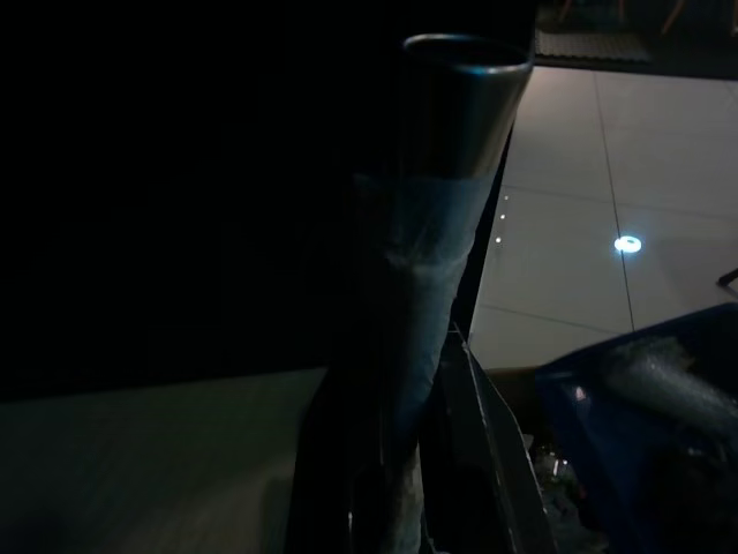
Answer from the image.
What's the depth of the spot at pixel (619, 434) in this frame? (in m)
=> Roughly 0.543 m.
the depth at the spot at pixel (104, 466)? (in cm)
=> Roughly 82.1 cm.
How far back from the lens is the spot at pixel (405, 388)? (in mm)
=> Roughly 74 mm.
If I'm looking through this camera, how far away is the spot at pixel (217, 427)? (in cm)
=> Roughly 86.4 cm.
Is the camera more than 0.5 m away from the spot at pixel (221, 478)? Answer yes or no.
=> Yes.
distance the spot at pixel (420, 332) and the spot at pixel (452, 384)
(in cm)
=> Roughly 1.2 cm.
